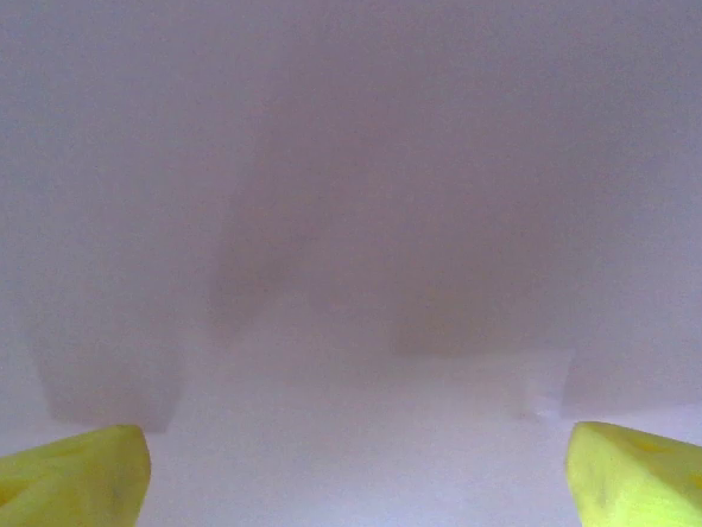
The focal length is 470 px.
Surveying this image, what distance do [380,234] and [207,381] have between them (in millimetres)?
48

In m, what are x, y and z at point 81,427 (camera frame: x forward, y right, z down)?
(0.101, -0.060, 0.036)

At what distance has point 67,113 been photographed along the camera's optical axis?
7.7cm

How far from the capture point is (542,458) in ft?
0.349

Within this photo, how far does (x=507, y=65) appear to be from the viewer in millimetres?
75

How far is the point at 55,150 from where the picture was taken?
7.9cm

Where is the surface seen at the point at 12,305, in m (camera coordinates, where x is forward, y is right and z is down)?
(0.090, -0.066, 0.008)

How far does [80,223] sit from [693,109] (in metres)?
0.108

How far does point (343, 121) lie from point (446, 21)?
0.86 inches

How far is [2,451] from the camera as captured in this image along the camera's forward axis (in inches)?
4.09

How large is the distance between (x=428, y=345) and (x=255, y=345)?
3.5 cm

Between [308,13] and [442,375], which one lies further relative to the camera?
[442,375]

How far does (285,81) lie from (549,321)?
67mm

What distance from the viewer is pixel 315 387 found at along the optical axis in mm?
98

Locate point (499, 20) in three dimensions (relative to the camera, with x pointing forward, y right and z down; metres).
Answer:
(0.072, 0.023, -0.038)

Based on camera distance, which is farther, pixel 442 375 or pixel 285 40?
pixel 442 375

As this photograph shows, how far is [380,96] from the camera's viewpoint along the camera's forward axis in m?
0.076

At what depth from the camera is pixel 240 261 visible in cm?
8.7

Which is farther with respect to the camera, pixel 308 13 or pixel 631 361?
pixel 631 361

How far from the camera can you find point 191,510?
11.1cm
